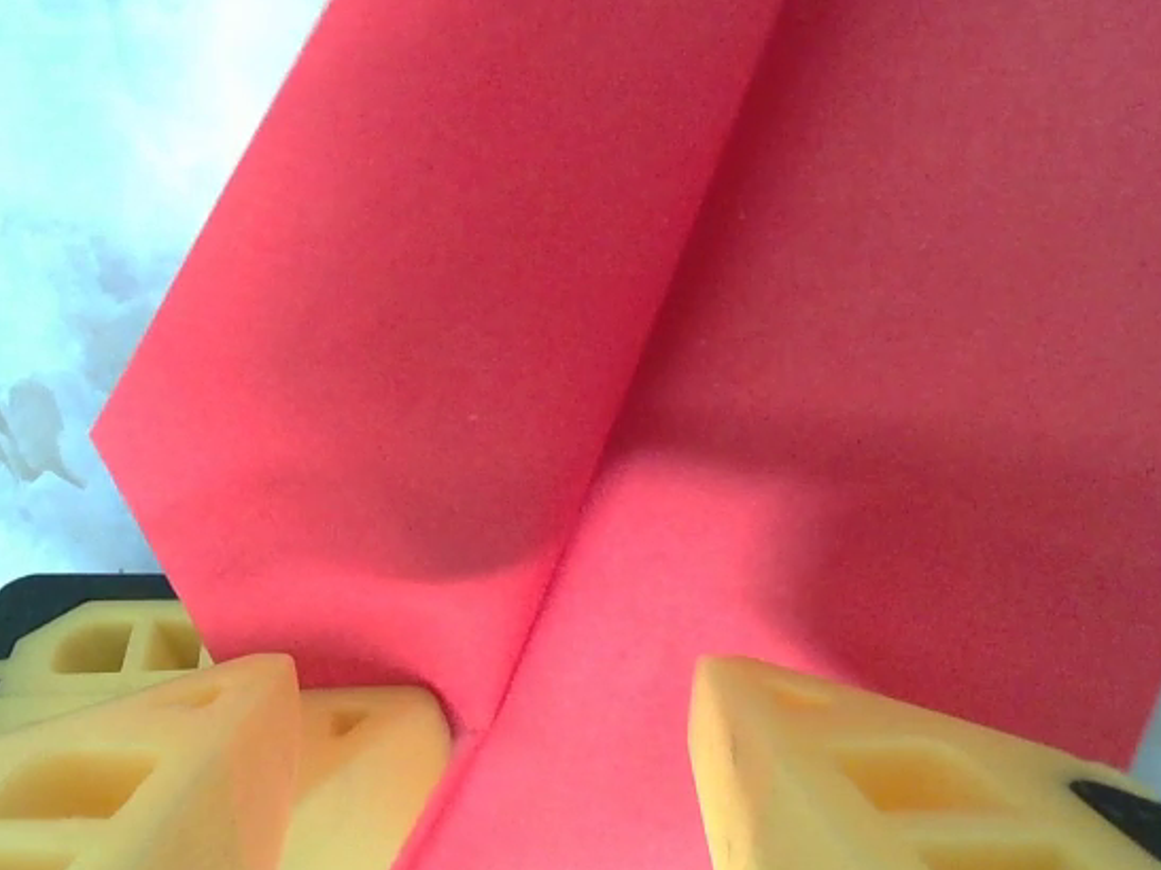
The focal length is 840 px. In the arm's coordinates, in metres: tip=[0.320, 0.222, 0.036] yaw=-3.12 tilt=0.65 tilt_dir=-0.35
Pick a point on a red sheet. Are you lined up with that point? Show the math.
Red sheet: at (886, 474)
Going straight down, the gripper lands at: (581, 623)
Gap right in the image ≈ 0.034 m
Gap up in the image ≈ 0.026 m
Image right, in the arm's axes = (cos(yaw), sin(yaw)) = (cos(-3.12), sin(-3.12)) = (-1.000, -0.022)
Image up, in the arm's axes = (-sin(yaw), cos(yaw)) = (0.022, -1.000)
Move = gap right · image right + gap up · image up = 0.034 · (-1.000, -0.022) + 0.026 · (0.022, -1.000) = (-0.033, -0.027) m
Goal = tip + move = (0.320, 0.222) + (-0.033, -0.027) = (0.287, 0.195) m
Distance to move = √((-0.033)² + (-0.027)²) = 0.043 m
Lined up (within 0.02 m)? 0.043 ≥ 0.02, so no
